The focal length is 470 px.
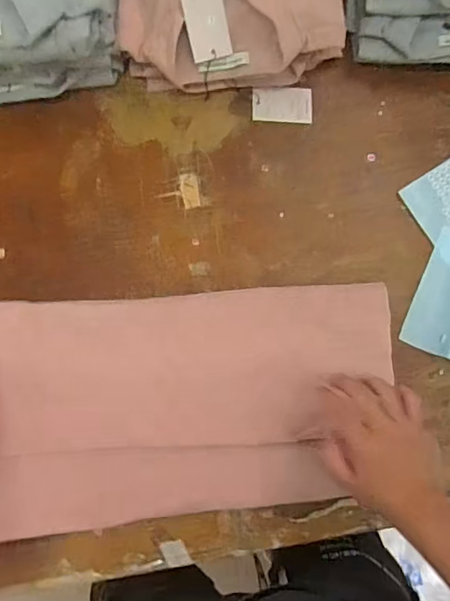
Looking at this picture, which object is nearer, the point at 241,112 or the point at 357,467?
the point at 357,467

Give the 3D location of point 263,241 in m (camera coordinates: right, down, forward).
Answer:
(0.049, -0.075, 0.594)

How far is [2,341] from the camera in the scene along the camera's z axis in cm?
50.2

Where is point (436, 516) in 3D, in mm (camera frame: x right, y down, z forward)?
(192, 197, 430)

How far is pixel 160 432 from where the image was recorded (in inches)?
21.91

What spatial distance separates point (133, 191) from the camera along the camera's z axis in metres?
0.590

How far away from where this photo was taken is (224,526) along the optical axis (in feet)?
1.772

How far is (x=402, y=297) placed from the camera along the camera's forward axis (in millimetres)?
598

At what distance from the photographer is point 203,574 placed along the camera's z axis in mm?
737

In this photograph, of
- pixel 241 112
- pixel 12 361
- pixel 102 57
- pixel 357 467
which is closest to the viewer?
pixel 357 467

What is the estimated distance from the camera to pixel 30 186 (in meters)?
0.580

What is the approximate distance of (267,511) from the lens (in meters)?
0.554

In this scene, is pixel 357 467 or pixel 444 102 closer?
pixel 357 467

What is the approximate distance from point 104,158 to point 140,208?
7.9 cm

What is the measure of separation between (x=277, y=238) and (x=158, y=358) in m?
0.210

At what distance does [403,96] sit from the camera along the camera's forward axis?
0.640m

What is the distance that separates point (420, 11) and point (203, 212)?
14.34 inches

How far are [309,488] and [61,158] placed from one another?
0.503 metres

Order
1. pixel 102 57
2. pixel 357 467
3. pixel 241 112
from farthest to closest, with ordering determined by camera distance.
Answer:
pixel 241 112 > pixel 102 57 > pixel 357 467

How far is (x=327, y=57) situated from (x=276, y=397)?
451 millimetres

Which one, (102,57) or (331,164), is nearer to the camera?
(102,57)

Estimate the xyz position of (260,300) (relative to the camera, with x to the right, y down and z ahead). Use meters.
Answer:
(0.042, 0.000, 0.561)

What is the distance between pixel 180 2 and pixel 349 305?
1.284 feet
